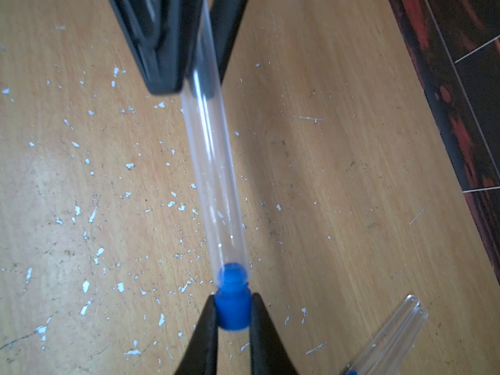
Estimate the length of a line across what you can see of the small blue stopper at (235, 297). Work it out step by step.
True size ≈ 1.5 cm
Edges: (214, 297), (251, 297)
Size in pixels = 251 - 214 = 37 px
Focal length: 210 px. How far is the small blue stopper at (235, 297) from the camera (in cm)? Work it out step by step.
Depth = focal length · true size / size in pixels = 210 · 1.5 / 37 = 8.5 cm
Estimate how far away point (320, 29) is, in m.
0.36
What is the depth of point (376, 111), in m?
0.36
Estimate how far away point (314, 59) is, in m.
0.34
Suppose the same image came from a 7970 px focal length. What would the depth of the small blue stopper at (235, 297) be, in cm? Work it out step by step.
Depth = focal length · true size / size in pixels = 7970 · 1.5 / 37 = 323.1 cm
